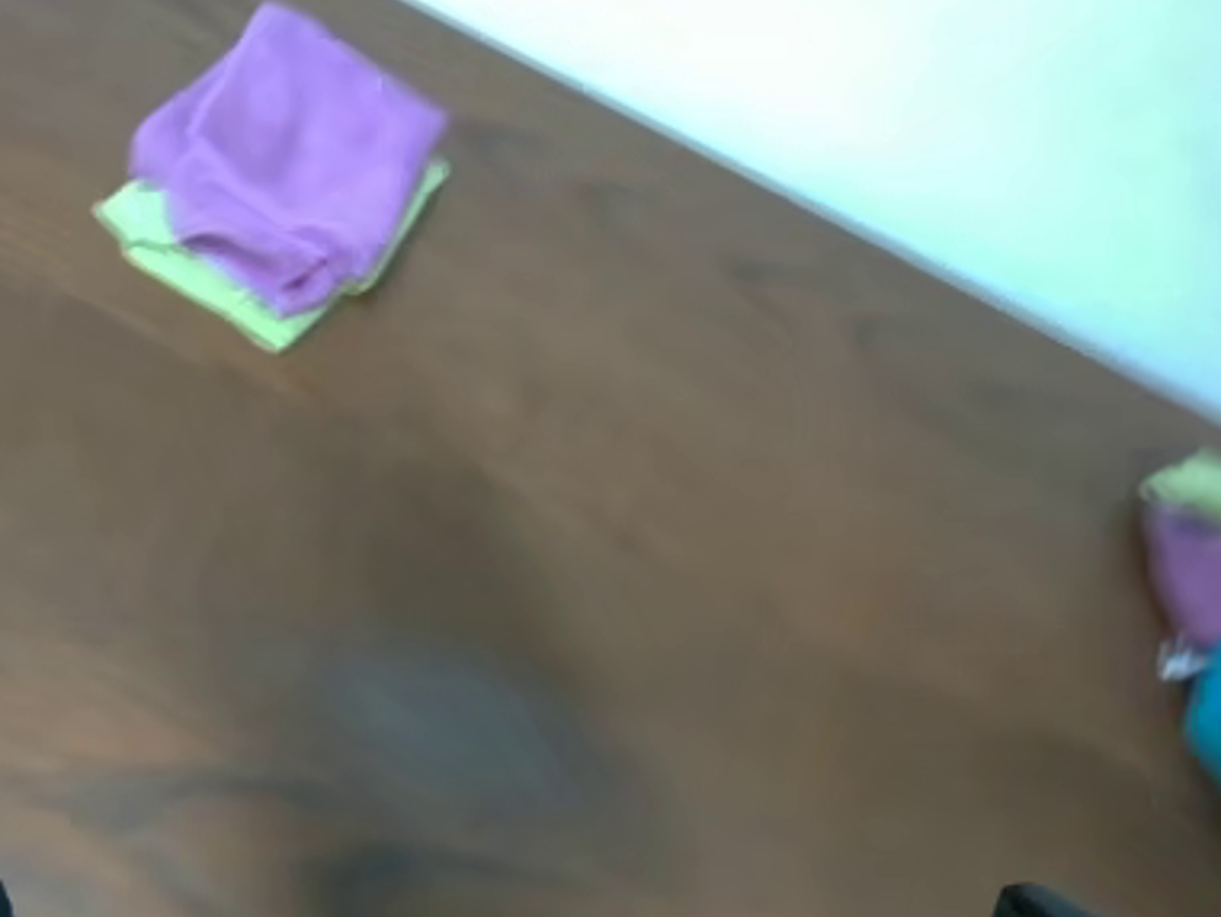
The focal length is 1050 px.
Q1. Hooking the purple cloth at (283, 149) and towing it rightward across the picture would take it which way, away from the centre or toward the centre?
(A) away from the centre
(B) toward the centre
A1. (B)

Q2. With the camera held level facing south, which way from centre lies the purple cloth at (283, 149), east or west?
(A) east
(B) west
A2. (A)

